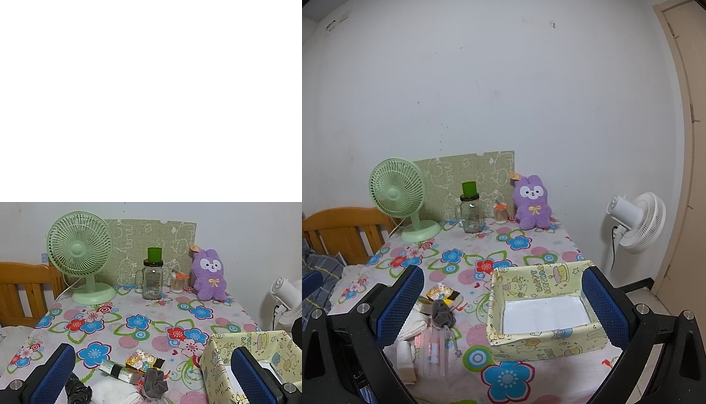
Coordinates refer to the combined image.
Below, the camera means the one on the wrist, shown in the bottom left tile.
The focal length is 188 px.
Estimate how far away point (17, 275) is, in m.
0.727
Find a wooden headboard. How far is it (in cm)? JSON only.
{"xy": [2, 288], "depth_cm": 74.3}
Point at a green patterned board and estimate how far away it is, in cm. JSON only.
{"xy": [130, 246], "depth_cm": 76.4}
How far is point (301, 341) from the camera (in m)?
0.087
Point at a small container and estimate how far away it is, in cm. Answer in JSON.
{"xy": [177, 284], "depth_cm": 75.9}
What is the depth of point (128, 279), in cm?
82.2
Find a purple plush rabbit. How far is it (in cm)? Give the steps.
Pixel: (208, 274)
Edges: (191, 275), (223, 275)
Size in the image = 223 − 191 = 32 px
True size ≈ 13.0 cm
Distance from the camera = focal length × true size ÷ size in the image = 188 × 13.0 ÷ 32 = 76.4 cm
